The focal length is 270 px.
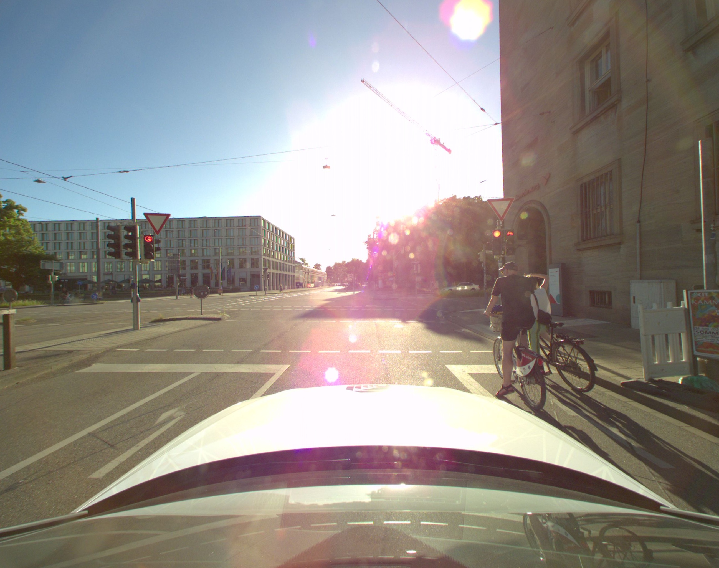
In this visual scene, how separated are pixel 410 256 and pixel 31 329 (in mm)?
39387

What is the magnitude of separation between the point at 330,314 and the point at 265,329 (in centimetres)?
456

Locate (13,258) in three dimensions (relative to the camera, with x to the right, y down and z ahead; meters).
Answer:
(-46.93, -3.09, 35.94)

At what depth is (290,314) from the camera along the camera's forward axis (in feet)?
46.1

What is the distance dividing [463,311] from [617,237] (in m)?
7.35

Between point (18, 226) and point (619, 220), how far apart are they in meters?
61.6

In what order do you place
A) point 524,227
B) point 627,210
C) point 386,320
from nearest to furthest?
point 627,210, point 386,320, point 524,227

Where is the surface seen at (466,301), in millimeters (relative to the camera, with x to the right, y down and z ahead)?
(7641, 1428, 20250)

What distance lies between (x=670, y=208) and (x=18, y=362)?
14.3 metres

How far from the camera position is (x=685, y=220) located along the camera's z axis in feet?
20.5

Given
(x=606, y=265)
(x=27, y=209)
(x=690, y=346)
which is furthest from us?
(x=27, y=209)

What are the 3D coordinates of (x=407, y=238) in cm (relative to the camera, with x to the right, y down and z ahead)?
(755, -759, 4689)

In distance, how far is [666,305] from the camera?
3701mm

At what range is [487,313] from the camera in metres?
4.28

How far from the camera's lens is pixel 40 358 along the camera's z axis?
571cm

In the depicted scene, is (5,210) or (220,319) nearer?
(220,319)

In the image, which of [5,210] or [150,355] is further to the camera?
[5,210]

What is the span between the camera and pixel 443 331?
8.83m

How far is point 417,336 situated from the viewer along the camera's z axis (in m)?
8.14

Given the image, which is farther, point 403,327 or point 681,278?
point 403,327

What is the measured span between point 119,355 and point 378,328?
22.7 feet

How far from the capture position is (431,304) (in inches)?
734

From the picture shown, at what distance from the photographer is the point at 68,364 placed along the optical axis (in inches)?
209
